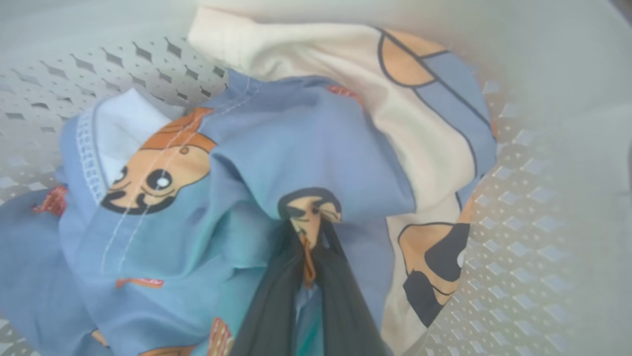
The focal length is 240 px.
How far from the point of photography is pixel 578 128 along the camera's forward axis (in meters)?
0.068

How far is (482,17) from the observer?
0.069m
